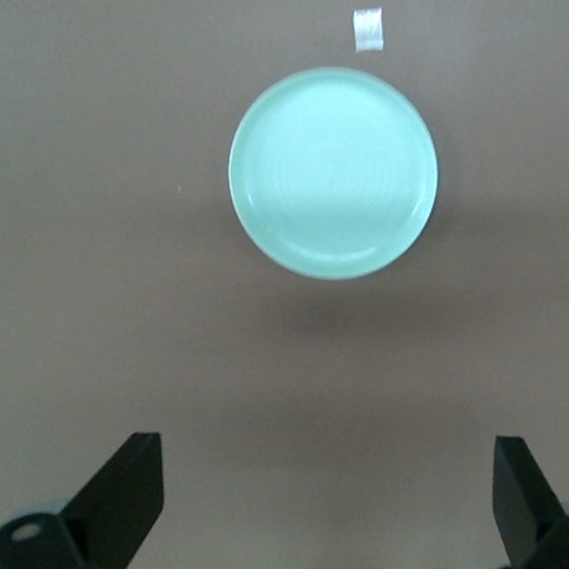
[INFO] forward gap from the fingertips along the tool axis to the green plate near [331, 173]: 0.358 m
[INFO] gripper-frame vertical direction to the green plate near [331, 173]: up
